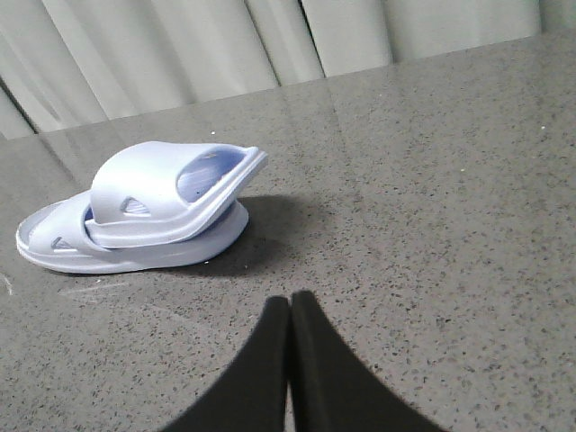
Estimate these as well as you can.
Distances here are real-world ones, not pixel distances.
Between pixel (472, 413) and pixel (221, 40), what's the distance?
Around 0.588 m.
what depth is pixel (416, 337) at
Pixel (416, 337) sits about 0.239 m away.
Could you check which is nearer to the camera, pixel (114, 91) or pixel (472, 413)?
Pixel (472, 413) is in front.
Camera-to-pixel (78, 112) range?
0.844 m.
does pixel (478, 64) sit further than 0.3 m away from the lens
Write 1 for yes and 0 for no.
1
